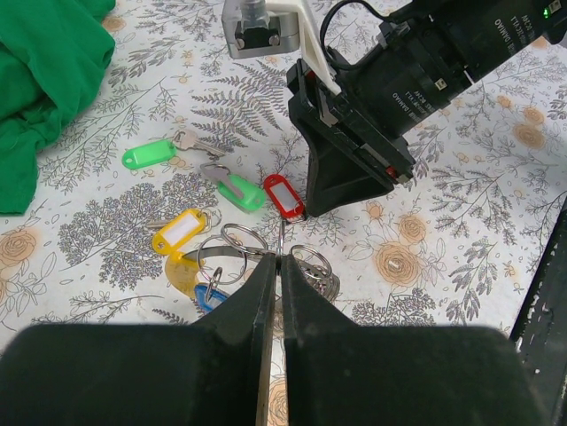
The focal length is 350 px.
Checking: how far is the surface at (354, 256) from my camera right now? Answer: about 29.8 centimeters
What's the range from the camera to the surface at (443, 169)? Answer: about 36.0 centimeters
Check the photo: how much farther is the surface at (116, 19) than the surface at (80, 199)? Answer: about 11.4 centimeters
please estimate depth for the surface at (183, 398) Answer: about 3.0 centimeters
